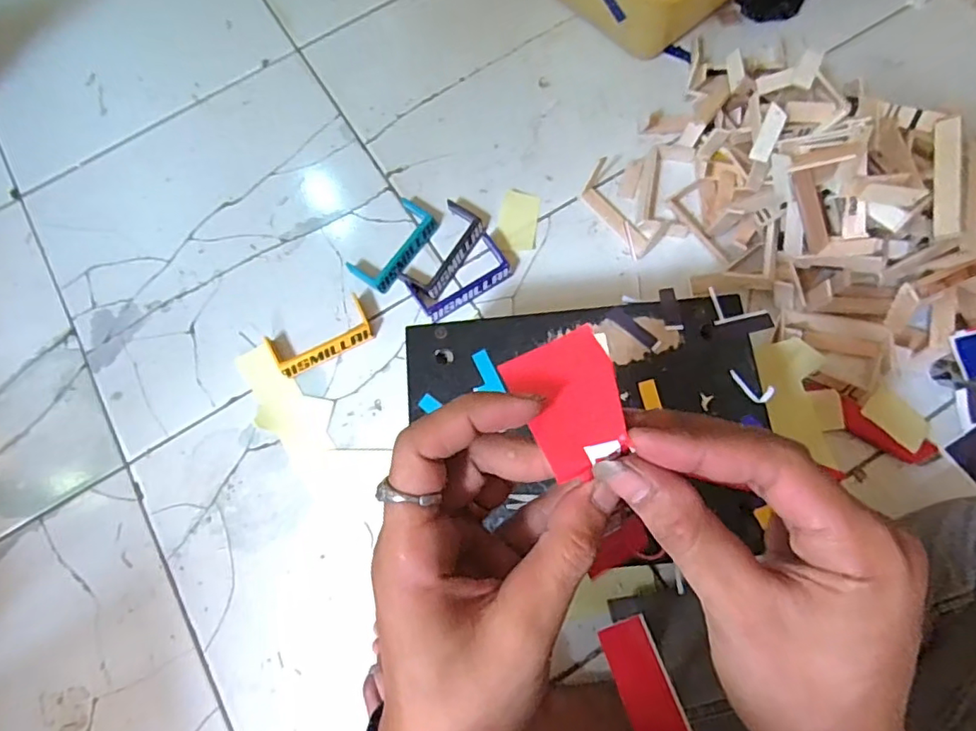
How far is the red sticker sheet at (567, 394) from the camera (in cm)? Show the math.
Edges: (522, 354), (589, 479)
Actual size ≈ 5.2 cm
Apparent size = sqrt((589 - 522)^2 + (479 - 354)^2) = 142 px
Focal length ≈ 560 px
Depth = focal length * actual size / apparent size = 560 * 5.2 / 142 = 20.5 cm
